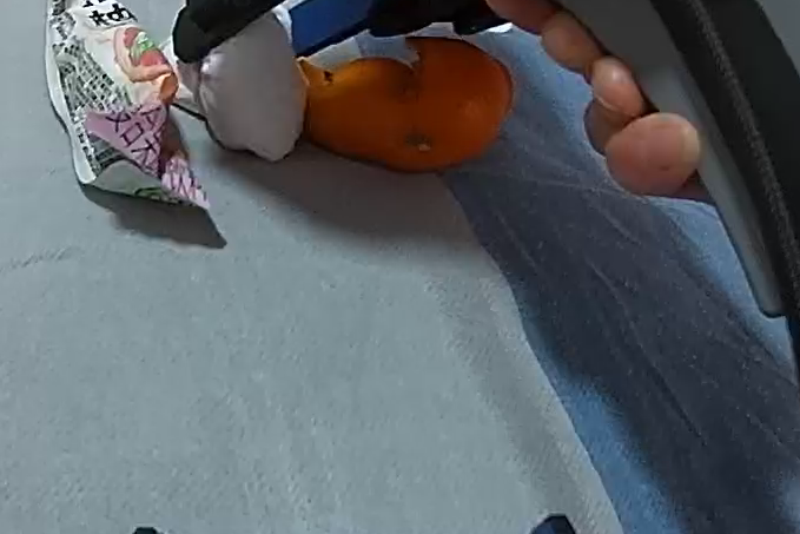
Prompt: A list of the two items meant to run from right to left was accidentally written left to right. Which item heads that mistaken list, the white printed wrapper or the white tissue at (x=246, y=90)?
Response: The white printed wrapper.

Prompt: Which of the white tissue or the white printed wrapper does not have the other one to its left, from the camera's view?
Response: The white printed wrapper.

